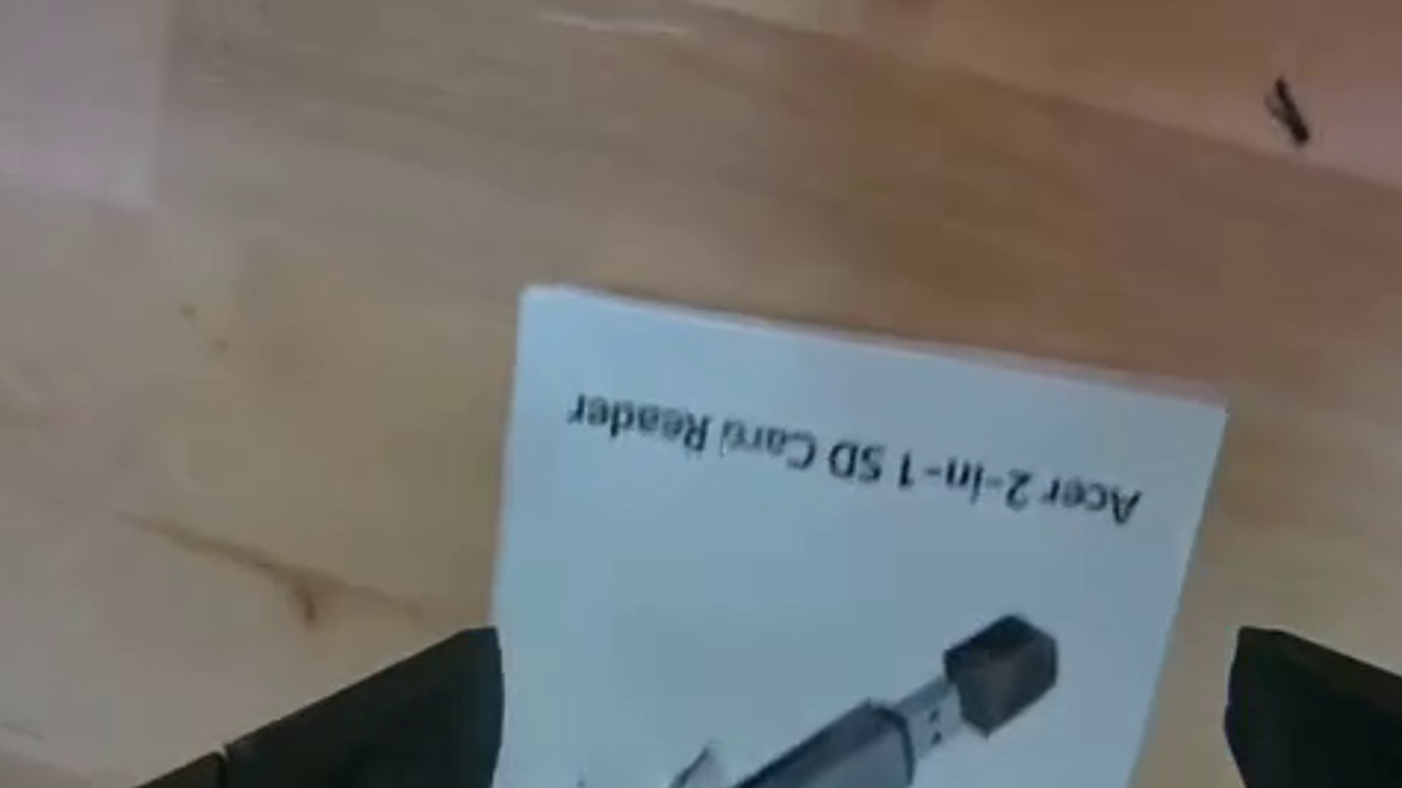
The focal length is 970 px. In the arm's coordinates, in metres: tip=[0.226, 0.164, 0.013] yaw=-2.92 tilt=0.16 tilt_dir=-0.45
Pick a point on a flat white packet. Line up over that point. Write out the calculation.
Flat white packet: at (845, 683)
Going straight down, the gripper lands at: (894, 611)
Offset right in the image ≈ -0.007 m
Offset up in the image ≈ -0.011 m
Image right, in the arm's axes = (cos(yaw), sin(yaw)) = (cos(-2.92), sin(-2.92)) = (-0.976, -0.220)
Image up, in the arm's axes = (-sin(yaw), cos(yaw)) = (0.220, -0.976)
Move = offset right * image right + offset up * image up = -0.007 * (-0.976, -0.220) + (-0.011) * (0.220, -0.976) = (0.004, 0.012) m
Target = tip + move = (0.226, 0.164) + (0.004, 0.012) = (0.230, 0.176) m
Length of the move = sqrt(0.004^2 + 0.012^2) = 0.013 m
Lined up before moving (within 0.02 m)? 0.013 < 0.02, so yes
